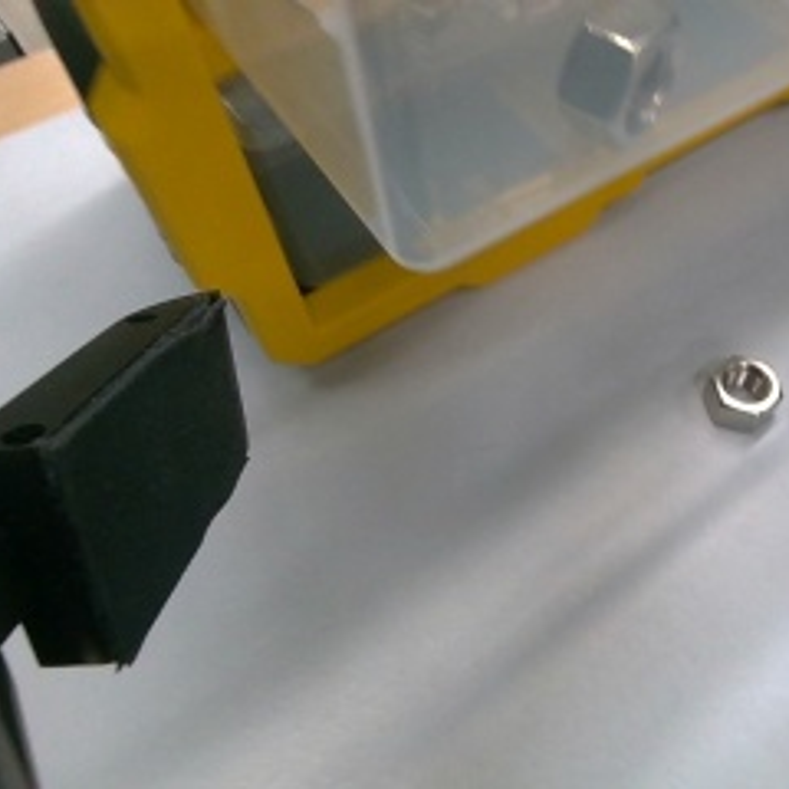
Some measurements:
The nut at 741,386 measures 2.3cm across.
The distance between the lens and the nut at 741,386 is 23.2cm.
